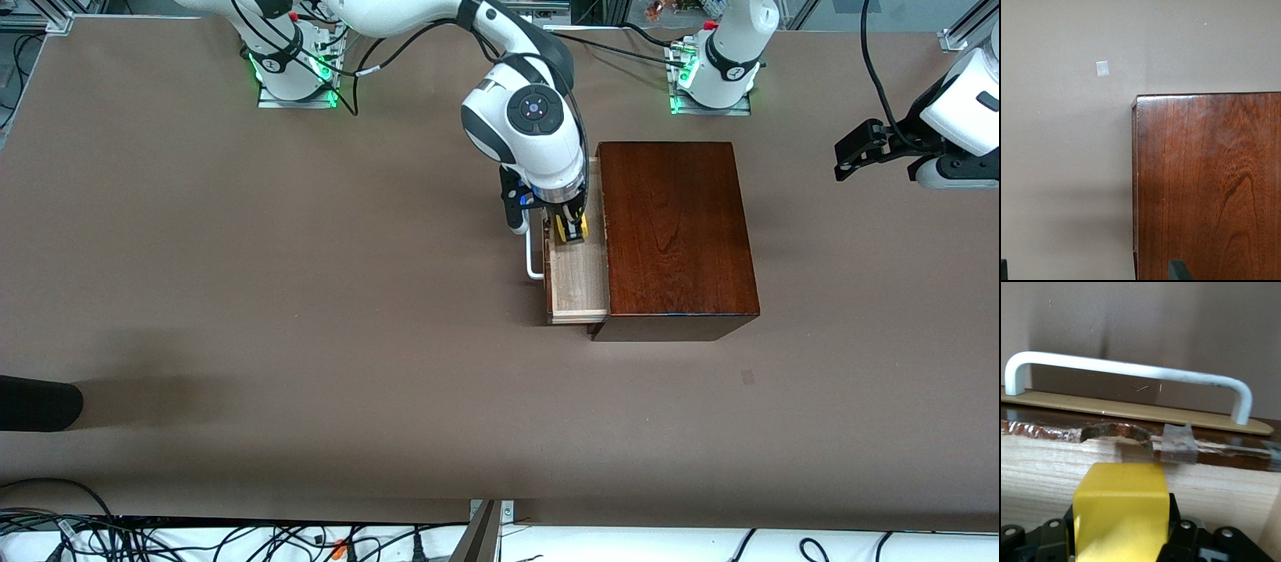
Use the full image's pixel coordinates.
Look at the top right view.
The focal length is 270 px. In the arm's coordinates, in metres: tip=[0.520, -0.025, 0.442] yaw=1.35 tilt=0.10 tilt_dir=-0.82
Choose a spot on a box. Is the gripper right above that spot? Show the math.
Box: pixel (1227, 199)
Spot straight below the gripper: (1112, 155)
Gap right in the picture ≈ 0.173 m
Gap up in the picture ≈ -0.035 m
Picture right, in the arm's axes = (cos(yaw), sin(yaw)) = (cos(1.35), sin(1.35)) = (0.219, 0.976)
Picture up, in the arm's axes = (-sin(yaw), cos(yaw)) = (-0.976, 0.219)
Move = gap right × picture right + gap up × picture up = 0.173 × (0.219, 0.976) + (-0.035) × (-0.976, 0.219) = (0.072, 0.161) m
New position = tip + move = (0.520, -0.025) + (0.072, 0.161) = (0.592, 0.136) m
Distance to move = √(0.072² + 0.161²) = 0.176 m
Lined up (within 0.02 m)? 0.176 ≥ 0.02, so no
